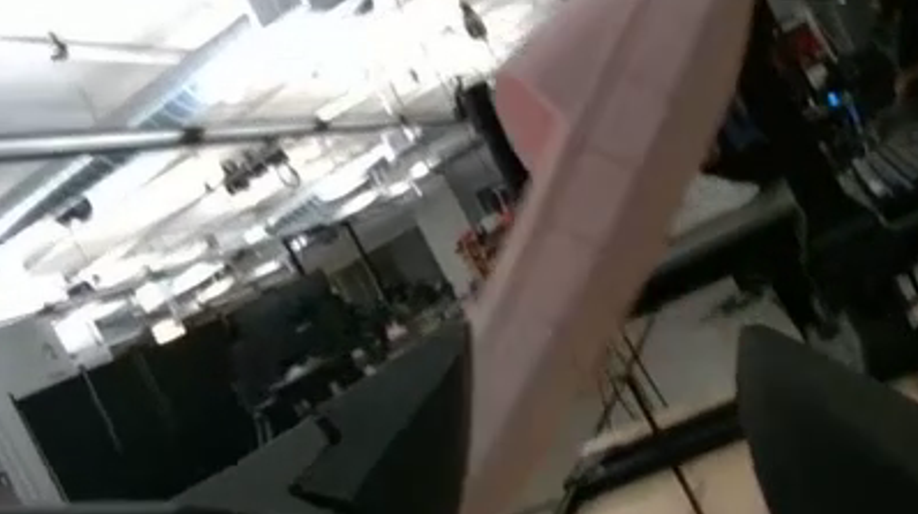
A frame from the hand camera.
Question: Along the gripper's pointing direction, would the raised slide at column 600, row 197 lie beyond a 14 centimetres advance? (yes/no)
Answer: no

